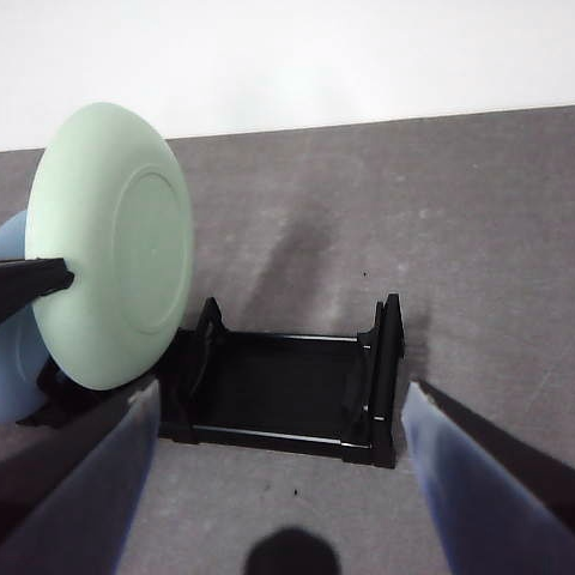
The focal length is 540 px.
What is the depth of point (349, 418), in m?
0.444
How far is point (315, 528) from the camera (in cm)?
41.3
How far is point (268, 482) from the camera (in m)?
0.446
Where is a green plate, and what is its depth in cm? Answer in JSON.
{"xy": [110, 210], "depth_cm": 34.8}
